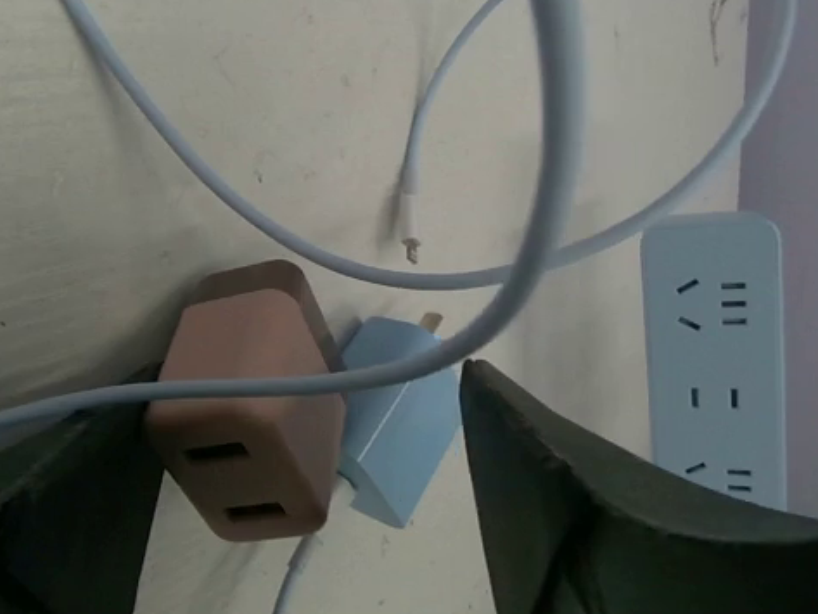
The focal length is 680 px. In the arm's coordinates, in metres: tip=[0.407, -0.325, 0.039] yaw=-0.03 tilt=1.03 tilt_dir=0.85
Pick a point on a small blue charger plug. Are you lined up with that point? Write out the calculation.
Small blue charger plug: pixel (400, 426)
Spot straight below the gripper: (318, 369)
Error right in the image ≈ 0.033 m
Error up in the image ≈ -0.023 m
Image right, in the arm's axes = (cos(yaw), sin(yaw)) = (cos(-0.03), sin(-0.03)) = (1.000, -0.030)
Image up, in the arm's axes = (-sin(yaw), cos(yaw)) = (0.030, 1.000)
Move = error right · image right + error up · image up = 0.033 · (1.000, -0.030) + (-0.023) · (0.030, 1.000) = (0.032, -0.024) m
New position = tip + move = (0.407, -0.325) + (0.032, -0.024) = (0.439, -0.349) m
Length of the move = √(0.032² + (-0.024)²) = 0.040 m
Lined up (within 0.02 m)? 0.040 ≥ 0.02, so no
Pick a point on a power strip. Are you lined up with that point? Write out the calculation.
Power strip: pixel (711, 268)
Spot straight below the gripper: (318, 369)
Error right in the image ≈ 0.151 m
Error up in the image ≈ 0.012 m
Image right, in the arm's axes = (cos(yaw), sin(yaw)) = (cos(-0.03), sin(-0.03)) = (1.000, -0.030)
Image up, in the arm's axes = (-sin(yaw), cos(yaw)) = (0.030, 1.000)
Move = error right · image right + error up · image up = 0.151 · (1.000, -0.030) + 0.012 · (0.030, 1.000) = (0.151, 0.007) m
New position = tip + move = (0.407, -0.325) + (0.151, 0.007) = (0.558, -0.318) m
Length of the move = √(0.151² + 0.007²) = 0.151 m
Lined up (within 0.02 m)? 0.151 ≥ 0.02, so no
